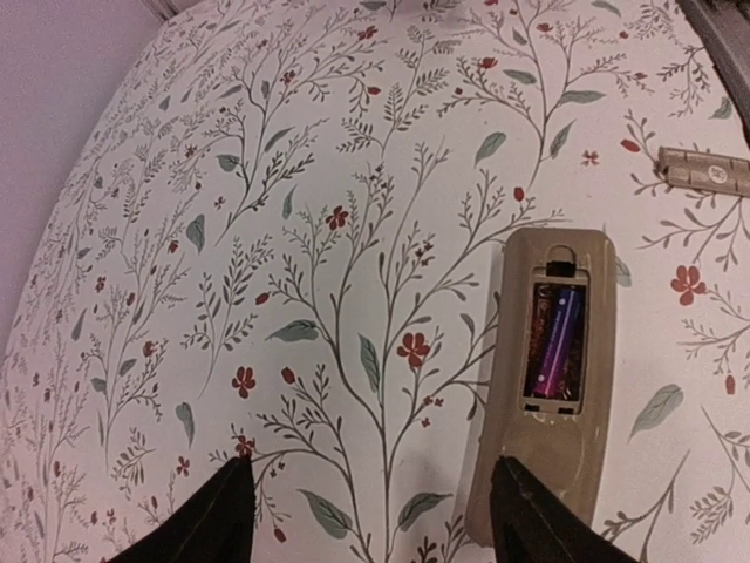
lateral correction for the dark purple battery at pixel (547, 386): Right
TCP approach distance the dark purple battery: 42 mm
